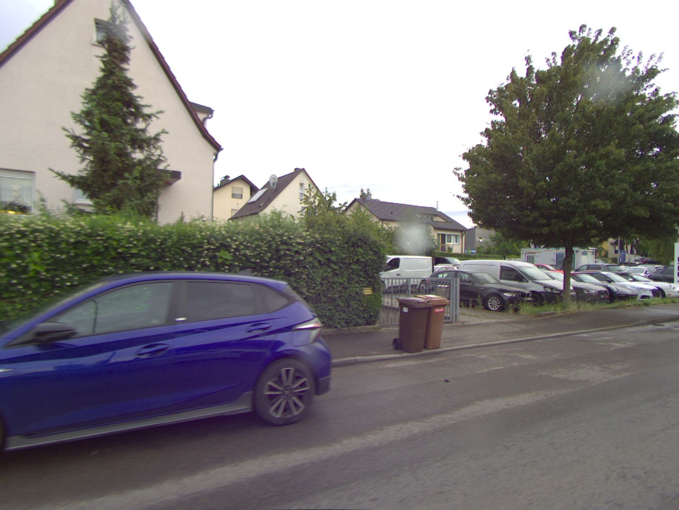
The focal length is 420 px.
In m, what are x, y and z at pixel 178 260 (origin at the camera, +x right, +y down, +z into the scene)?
(-2.73, 0.09, 6.97)

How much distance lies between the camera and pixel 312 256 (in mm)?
8353

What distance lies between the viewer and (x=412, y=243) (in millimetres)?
36554

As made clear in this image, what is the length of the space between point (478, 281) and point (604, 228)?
163 inches

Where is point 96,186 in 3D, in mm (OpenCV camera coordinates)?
(-5055, -1368, 8482)

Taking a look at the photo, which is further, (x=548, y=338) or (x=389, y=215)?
(x=389, y=215)

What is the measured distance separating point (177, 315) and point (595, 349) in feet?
24.6

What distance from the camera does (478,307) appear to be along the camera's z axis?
14.2 meters

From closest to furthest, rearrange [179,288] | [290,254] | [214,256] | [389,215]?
[179,288] → [214,256] → [290,254] → [389,215]

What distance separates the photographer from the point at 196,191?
1533cm

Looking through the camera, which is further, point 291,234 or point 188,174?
point 188,174

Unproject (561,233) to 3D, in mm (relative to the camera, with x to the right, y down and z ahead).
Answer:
(7411, -699, 14331)

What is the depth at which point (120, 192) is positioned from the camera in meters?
7.57

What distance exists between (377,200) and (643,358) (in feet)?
153

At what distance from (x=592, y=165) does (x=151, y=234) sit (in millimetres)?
10879

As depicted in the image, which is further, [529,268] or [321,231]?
[529,268]

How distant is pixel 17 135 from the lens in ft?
40.4

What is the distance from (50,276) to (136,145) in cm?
379

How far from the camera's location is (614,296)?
57.6 feet

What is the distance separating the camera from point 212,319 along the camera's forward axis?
12.4 ft

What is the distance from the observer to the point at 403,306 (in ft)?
24.6

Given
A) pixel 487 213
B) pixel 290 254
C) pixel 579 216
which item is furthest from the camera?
pixel 487 213

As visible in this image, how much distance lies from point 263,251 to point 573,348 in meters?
6.02
